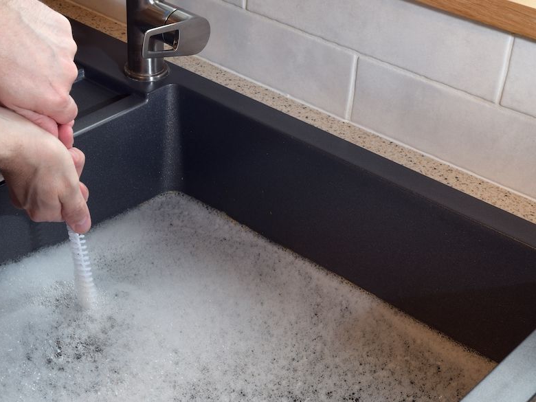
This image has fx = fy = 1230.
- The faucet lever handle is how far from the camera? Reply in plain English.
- In camera coordinates, the faucet lever handle has a depth of 4.7 feet.
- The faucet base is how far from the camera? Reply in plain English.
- In camera coordinates, the faucet base has a depth of 5.0 feet.
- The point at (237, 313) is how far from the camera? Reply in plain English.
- In camera coordinates, the point at (237, 313) has a depth of 4.5 feet.
